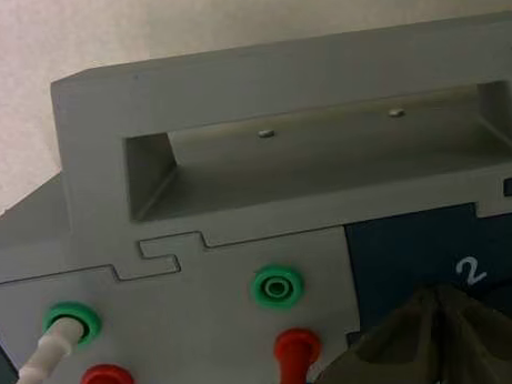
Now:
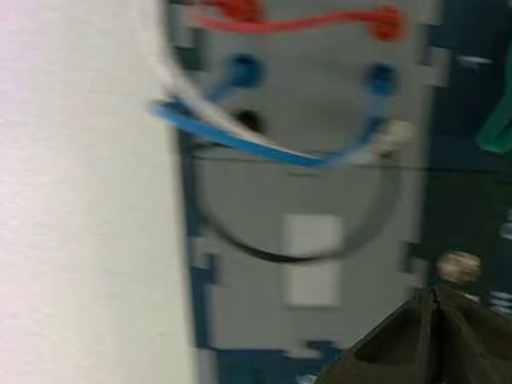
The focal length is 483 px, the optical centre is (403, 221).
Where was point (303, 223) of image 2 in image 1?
out of view
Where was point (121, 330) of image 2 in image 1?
out of view
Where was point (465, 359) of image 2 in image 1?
on the gripper
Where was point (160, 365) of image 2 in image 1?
out of view
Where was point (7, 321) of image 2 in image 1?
out of view
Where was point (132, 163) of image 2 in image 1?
out of view
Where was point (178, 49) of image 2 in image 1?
out of view
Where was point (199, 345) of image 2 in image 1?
out of view
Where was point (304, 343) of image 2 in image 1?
out of view
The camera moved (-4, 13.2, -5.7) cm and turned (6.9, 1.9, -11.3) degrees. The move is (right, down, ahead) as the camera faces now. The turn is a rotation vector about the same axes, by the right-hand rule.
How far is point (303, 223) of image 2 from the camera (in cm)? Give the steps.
Match in image 1: out of view, so can't triangulate
Estimated depth: about 23.0 cm
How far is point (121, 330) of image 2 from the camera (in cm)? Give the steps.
Match in image 1: out of view, so can't triangulate
Estimated depth: about 33.4 cm
